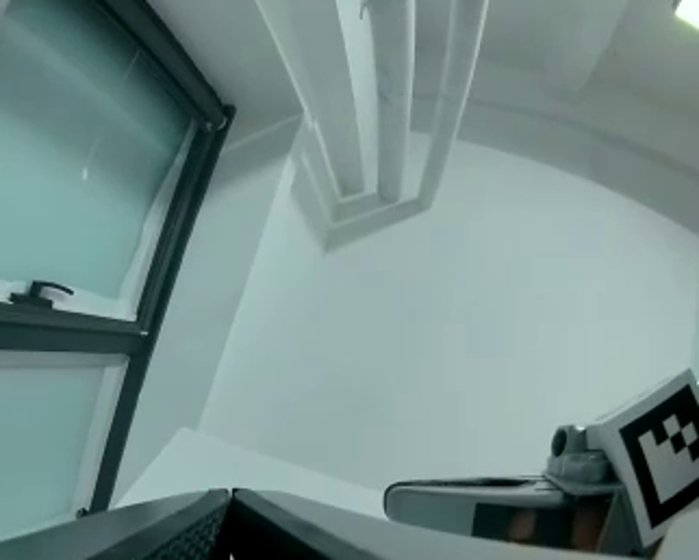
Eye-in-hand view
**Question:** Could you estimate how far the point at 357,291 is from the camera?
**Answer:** 1.89 meters

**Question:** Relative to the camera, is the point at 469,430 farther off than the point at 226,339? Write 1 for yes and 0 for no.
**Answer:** 1

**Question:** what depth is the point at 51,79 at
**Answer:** 0.47 meters

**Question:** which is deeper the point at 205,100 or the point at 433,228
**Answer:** the point at 433,228

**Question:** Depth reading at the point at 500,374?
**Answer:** 1.75 meters

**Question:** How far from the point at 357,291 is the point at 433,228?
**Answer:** 0.56 meters

